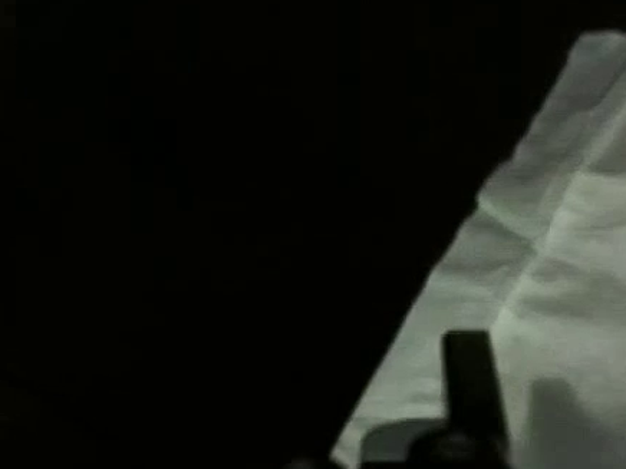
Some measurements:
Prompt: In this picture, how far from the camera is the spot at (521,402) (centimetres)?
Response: About 21.9 centimetres

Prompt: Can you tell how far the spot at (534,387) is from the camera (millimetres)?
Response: About 218 millimetres

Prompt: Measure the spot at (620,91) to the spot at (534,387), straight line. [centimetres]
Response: About 6.4 centimetres

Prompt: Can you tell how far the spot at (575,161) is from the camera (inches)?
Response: About 7.9 inches

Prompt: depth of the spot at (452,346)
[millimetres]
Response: About 156 millimetres

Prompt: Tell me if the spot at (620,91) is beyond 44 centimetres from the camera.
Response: No

